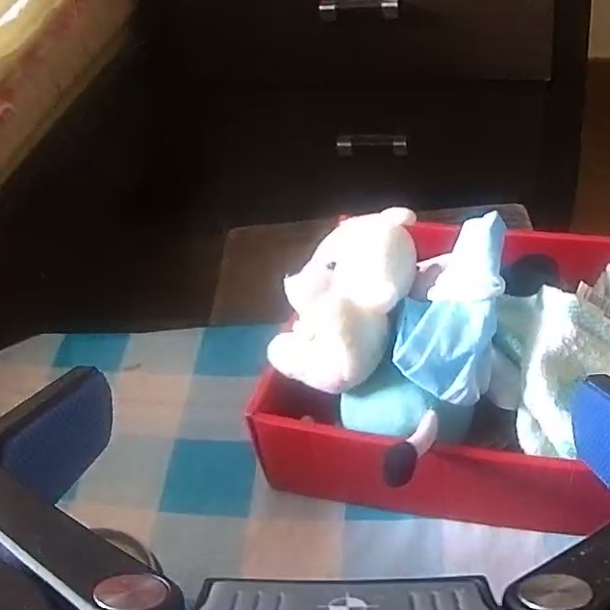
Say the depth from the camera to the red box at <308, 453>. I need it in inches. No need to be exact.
14 inches
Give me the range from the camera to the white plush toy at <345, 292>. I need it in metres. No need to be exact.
0.36 metres
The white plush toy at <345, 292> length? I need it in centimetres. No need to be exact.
10 centimetres
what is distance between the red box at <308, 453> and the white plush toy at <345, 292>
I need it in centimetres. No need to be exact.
9 centimetres
